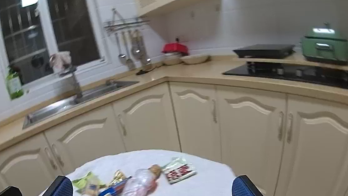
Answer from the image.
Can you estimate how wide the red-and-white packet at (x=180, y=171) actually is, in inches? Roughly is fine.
3
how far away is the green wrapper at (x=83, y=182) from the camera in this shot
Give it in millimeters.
471
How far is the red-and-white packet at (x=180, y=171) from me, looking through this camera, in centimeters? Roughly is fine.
45
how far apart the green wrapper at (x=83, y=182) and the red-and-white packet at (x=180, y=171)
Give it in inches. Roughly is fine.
10
